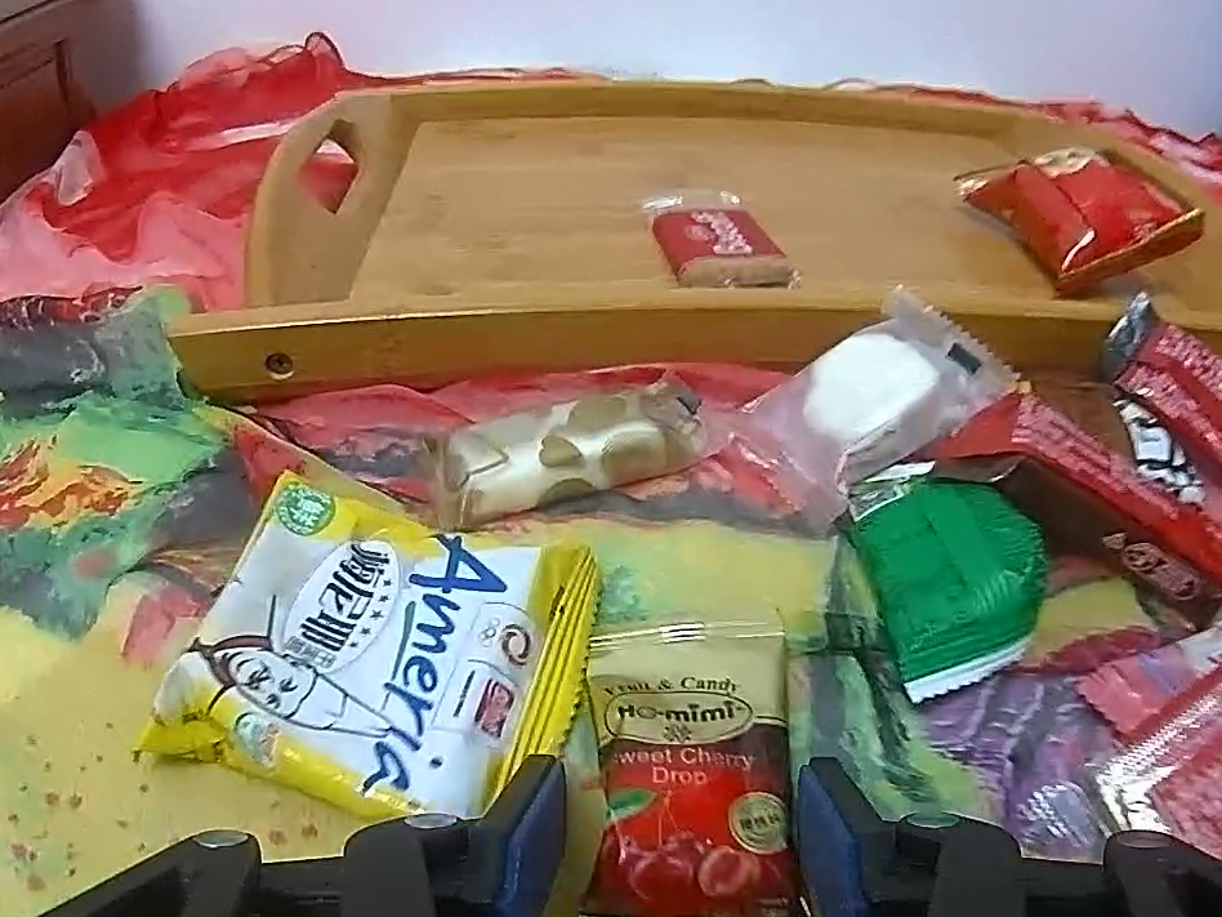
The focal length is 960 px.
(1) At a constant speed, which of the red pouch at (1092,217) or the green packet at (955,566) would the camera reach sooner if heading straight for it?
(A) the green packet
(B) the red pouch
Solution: A
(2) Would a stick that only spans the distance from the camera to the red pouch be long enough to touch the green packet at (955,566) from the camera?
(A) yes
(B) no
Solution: A
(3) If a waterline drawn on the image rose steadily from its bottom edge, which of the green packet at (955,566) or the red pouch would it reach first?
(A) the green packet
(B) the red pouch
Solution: A
